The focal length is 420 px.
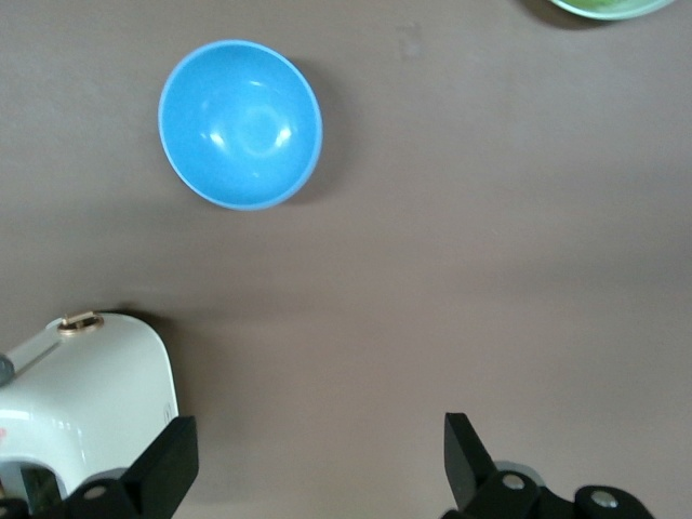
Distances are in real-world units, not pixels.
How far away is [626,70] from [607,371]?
32.3 centimetres

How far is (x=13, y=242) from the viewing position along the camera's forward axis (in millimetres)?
431

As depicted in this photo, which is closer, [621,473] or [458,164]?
[458,164]

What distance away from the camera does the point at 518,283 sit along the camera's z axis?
451mm

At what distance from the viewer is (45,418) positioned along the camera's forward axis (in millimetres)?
306

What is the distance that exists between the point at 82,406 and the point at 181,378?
0.157 meters

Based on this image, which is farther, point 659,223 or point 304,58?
point 659,223

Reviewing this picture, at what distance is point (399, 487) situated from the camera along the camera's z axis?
52.8 centimetres

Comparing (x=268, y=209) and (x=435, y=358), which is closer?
(x=268, y=209)

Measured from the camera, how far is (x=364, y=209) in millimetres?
426

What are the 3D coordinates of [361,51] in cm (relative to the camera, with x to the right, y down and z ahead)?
(1.1, -19.6, 38.4)

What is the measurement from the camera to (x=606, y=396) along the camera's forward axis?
1.617 feet

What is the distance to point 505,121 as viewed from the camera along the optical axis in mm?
402

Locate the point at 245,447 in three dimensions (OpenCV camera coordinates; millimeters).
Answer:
(-126, 223, 508)

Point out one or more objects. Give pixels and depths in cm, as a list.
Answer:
- white toaster [87, 400]: 33.0 cm

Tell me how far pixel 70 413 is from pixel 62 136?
0.855ft

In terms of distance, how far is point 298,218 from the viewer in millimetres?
428

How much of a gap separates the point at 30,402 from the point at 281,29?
36.7 cm
